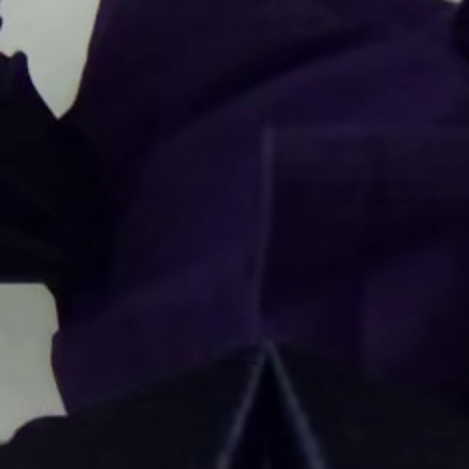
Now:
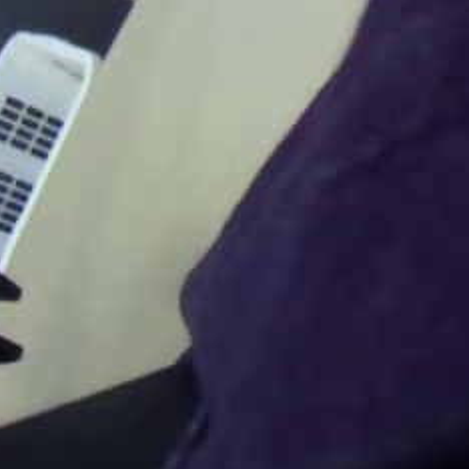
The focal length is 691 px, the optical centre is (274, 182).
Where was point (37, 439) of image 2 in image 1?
on the gripper
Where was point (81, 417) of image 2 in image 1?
on the gripper
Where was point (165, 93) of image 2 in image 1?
out of view
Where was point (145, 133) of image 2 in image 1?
out of view
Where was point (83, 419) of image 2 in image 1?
on the gripper
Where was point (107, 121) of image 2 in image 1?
out of view
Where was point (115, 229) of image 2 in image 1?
out of view
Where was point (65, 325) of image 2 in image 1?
out of view
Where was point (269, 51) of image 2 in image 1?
out of view
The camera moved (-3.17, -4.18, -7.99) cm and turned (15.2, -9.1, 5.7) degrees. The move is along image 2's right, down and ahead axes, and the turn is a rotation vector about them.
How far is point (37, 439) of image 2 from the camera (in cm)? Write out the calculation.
In image 1: it moves with the camera, so can't triangulate
Estimated depth ≈ 5.4 cm
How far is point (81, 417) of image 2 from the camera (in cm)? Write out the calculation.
In image 1: it moves with the camera, so can't triangulate
Estimated depth ≈ 6.2 cm
